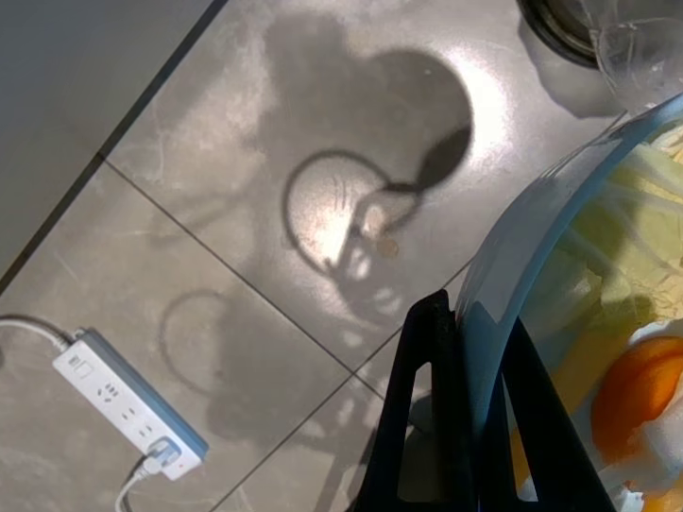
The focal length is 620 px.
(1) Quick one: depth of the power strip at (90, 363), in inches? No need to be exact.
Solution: That's 29 inches.
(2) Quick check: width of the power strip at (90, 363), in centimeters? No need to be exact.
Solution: About 7 centimeters, judging by the image.
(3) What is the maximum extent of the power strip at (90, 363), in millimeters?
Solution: I make the power strip at (90, 363) about 209 millimeters.
